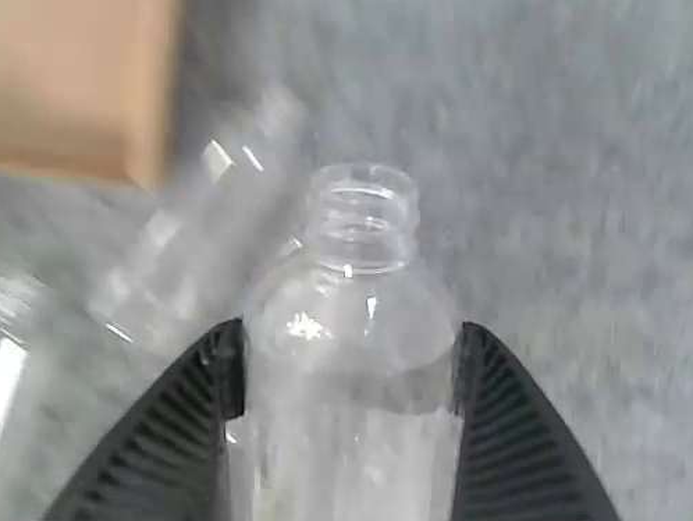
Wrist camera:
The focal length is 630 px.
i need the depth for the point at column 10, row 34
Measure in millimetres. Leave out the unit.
244

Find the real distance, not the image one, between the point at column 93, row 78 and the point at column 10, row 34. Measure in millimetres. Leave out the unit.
33

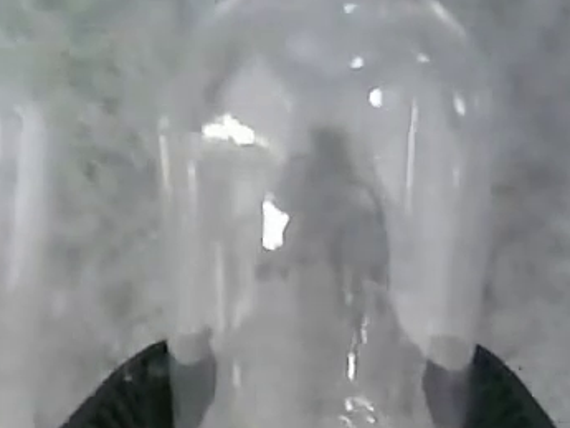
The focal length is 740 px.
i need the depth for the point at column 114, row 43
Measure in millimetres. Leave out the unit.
116

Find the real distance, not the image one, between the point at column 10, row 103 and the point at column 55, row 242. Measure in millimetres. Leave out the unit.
25

